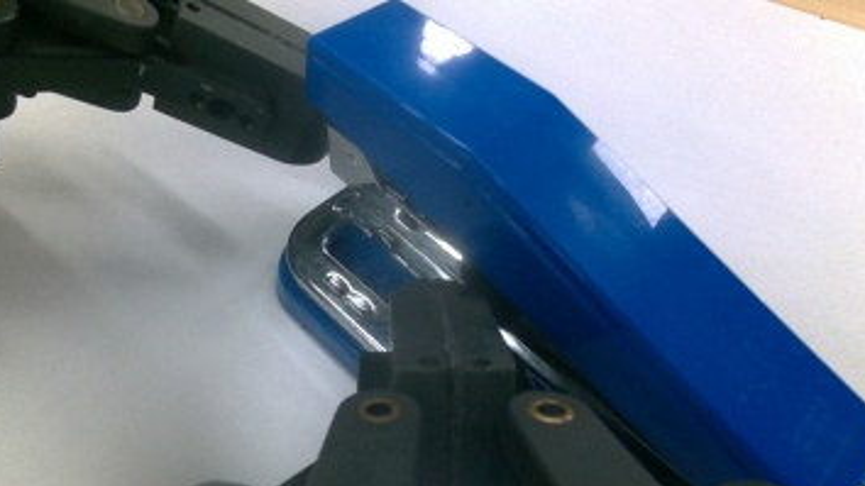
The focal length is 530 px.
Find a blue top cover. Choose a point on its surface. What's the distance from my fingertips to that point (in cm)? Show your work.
Where the fingertips would meet: at (427, 323), depth ≈ 11.2 cm
Blue top cover: at (502, 169), depth ≈ 8.1 cm
Ahead = object depth - fingertip depth = 8.1 - 11.2 = -3.1 cm
Right of the fingertips ≈ 0.9 cm
Down from the fingertips ≈ -2.5 cm
Distance = sqrt(ahead^2 + right^2 + down^2) = sqrt((-3.1)^2 + 0.9^2 + (-2.5)^2) = 4.1 cm
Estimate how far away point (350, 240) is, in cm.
12.1
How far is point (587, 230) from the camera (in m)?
0.080
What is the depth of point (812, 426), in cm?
7.3
